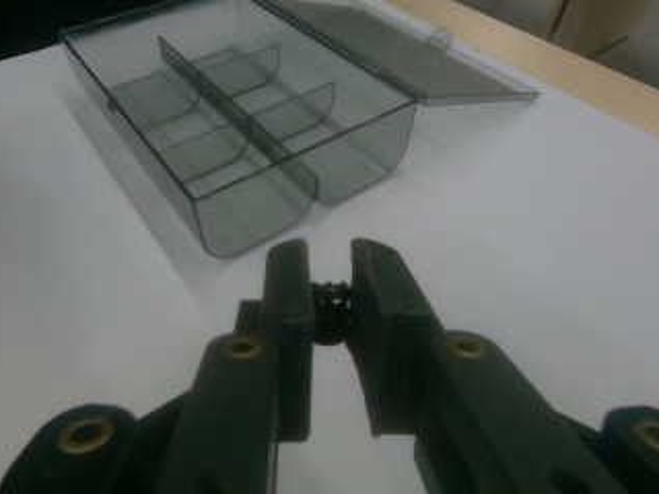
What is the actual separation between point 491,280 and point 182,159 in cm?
16.4

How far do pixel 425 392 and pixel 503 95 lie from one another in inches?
11.08

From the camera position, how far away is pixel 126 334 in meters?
0.182

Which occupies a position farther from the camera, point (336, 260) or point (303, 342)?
point (336, 260)

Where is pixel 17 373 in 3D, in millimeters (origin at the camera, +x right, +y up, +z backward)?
(-125, -51, -167)

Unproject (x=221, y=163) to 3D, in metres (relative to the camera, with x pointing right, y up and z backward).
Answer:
(-0.061, 0.047, -0.249)

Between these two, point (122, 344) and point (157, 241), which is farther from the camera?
point (157, 241)

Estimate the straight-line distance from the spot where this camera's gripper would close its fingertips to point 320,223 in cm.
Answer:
11.7

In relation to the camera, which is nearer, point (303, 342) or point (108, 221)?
point (303, 342)

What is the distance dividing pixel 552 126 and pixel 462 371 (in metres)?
0.273

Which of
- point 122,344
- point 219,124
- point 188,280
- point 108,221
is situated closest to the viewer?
point 122,344

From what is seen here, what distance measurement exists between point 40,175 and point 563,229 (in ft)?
0.929

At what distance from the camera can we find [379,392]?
76mm

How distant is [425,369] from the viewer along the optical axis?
0.071 m

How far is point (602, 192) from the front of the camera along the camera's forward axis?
0.833 ft

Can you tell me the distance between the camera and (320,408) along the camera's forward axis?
0.551 feet

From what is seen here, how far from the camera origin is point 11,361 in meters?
0.170

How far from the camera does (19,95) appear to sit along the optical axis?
289 mm

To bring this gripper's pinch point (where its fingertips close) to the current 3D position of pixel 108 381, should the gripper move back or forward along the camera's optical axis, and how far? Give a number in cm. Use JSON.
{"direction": "forward", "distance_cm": 5.6}

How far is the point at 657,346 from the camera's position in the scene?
0.641ft

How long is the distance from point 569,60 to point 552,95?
9.8cm

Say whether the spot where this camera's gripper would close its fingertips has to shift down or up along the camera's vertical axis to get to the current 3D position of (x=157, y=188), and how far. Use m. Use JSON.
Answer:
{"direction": "up", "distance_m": 0.039}

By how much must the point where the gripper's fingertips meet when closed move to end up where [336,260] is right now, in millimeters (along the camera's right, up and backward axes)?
(4, 0, -101)

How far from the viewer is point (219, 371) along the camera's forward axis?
6.1 cm

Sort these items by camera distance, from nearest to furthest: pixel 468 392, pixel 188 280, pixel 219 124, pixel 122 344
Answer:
pixel 468 392
pixel 122 344
pixel 188 280
pixel 219 124

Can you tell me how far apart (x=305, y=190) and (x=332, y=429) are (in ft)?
0.347

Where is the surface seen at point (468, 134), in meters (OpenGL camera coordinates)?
(0.084, 0.069, -0.281)
